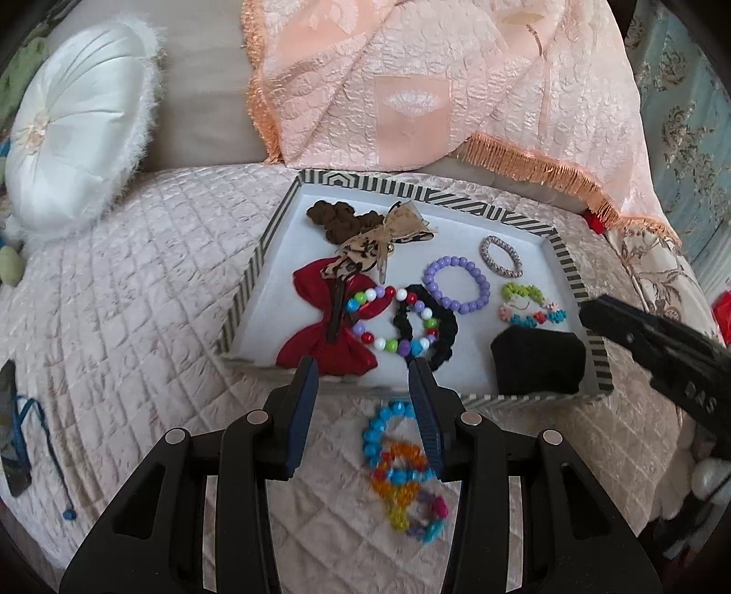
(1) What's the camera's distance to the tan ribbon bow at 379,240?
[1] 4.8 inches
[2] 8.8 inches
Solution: 2
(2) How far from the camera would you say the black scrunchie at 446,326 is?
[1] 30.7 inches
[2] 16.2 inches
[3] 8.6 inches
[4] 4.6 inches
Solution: 3
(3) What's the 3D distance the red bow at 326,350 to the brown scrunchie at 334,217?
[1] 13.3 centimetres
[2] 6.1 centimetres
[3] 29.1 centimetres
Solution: 1
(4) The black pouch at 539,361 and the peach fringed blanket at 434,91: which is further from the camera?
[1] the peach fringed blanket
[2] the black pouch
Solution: 1
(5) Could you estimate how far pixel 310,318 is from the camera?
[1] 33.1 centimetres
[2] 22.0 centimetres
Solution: 2
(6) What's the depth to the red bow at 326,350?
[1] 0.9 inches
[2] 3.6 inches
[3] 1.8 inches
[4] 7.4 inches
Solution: 4
